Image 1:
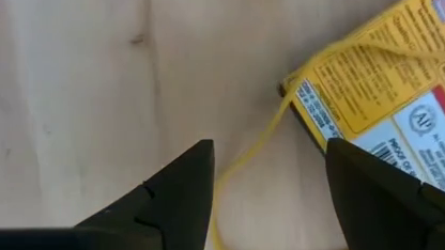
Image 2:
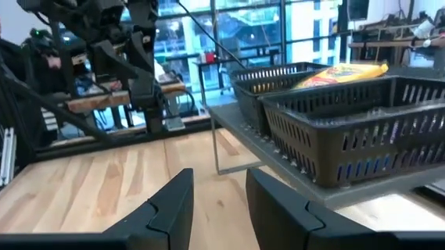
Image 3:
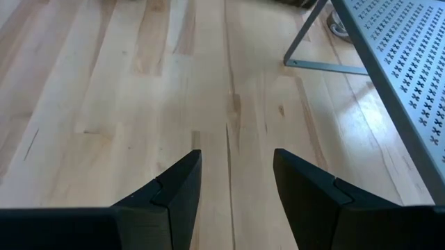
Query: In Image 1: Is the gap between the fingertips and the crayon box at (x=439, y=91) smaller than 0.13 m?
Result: yep
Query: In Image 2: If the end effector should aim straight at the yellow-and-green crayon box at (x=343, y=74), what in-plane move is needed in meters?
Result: right: 0.158, up: 0.023
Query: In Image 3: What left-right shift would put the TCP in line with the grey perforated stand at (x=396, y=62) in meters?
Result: right: 0.149
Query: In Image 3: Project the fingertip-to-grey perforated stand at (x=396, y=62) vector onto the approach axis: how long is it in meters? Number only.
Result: 0.116
